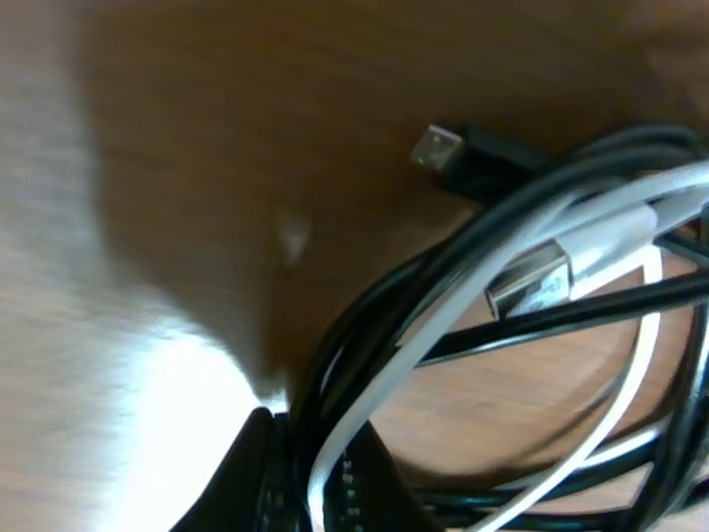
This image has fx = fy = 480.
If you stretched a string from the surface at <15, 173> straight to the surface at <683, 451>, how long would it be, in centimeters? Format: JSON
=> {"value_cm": 15.2}
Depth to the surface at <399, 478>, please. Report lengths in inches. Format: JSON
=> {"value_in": 2.7}
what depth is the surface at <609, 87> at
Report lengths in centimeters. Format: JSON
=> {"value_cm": 8.5}
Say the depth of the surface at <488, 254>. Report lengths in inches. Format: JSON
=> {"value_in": 3.2}
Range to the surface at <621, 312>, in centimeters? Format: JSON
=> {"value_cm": 9.2}
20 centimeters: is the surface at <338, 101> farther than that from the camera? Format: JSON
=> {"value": false}
